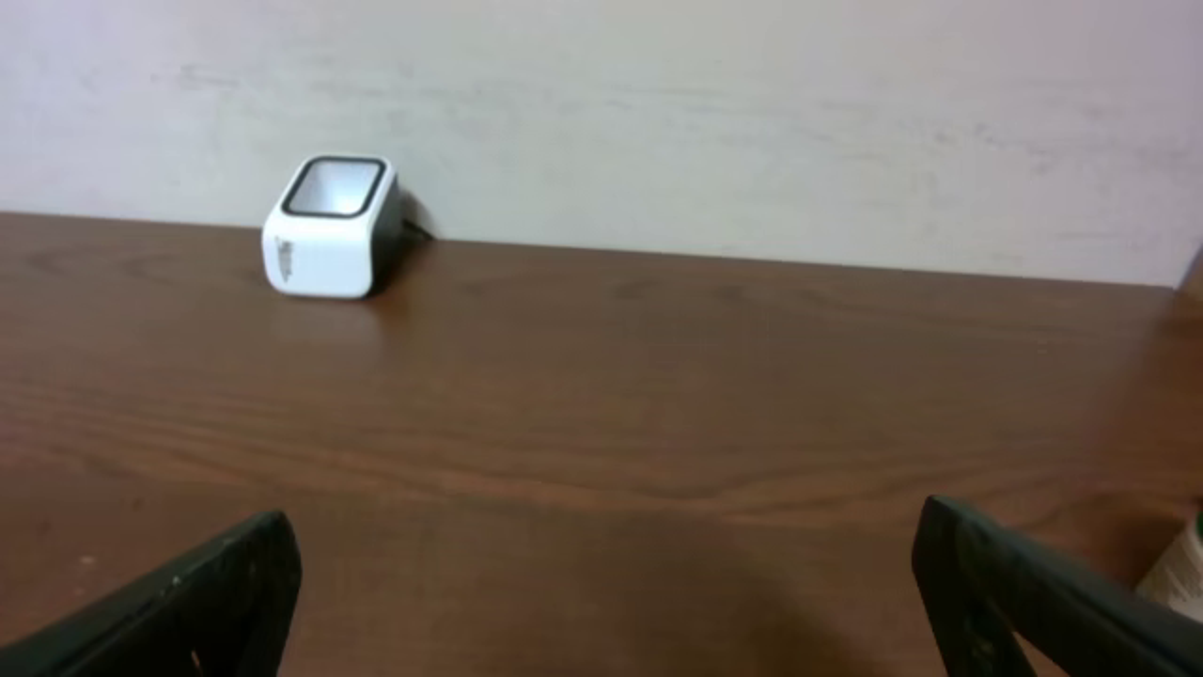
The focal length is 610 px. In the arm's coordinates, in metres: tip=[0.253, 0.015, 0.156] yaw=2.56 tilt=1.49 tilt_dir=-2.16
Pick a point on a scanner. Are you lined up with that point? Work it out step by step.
Scanner: at (333, 224)
Where the gripper would land, going straight down: below the picture
Gap right in the picture ≈ -0.203 m
Gap up in the picture ≈ 0.386 m
Picture right, in the arm's axes = (cos(yaw), sin(yaw)) = (cos(2.56), sin(2.56)) = (-0.836, 0.549)
Picture up, in the arm's axes = (-sin(yaw), cos(yaw)) = (-0.549, -0.836)
Move = gap right × picture right + gap up × picture up = -0.203 × (-0.836, 0.549) + 0.386 × (-0.549, -0.836) = (-0.042, -0.434) m
Goal = tip + move = (0.253, 0.015) + (-0.042, -0.434) = (0.211, -0.419) m
Length of the move = √((-0.042)² + (-0.434)²) = 0.436 m
Lined up (within 0.02 m)? 0.436 ≥ 0.02, so no
